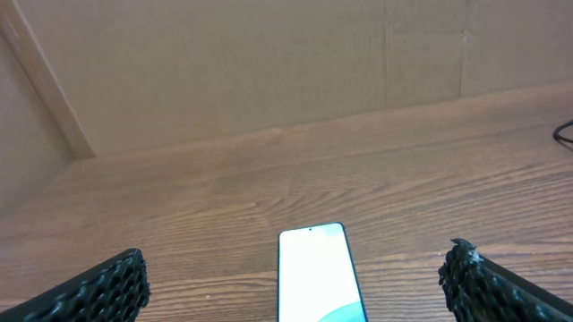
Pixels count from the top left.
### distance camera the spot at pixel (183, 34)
The spot at pixel (183, 34) sits about 54.5 centimeters away.

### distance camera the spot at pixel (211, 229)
The spot at pixel (211, 229) sits about 37.6 centimeters away.

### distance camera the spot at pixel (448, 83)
The spot at pixel (448, 83) sits about 57.5 centimeters away.

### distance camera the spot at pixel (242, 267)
The spot at pixel (242, 267) sits about 31.3 centimeters away.

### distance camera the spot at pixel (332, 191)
The spot at pixel (332, 191) sits about 39.7 centimeters away.

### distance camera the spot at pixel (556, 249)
The spot at pixel (556, 249) sits about 26.3 centimeters away.

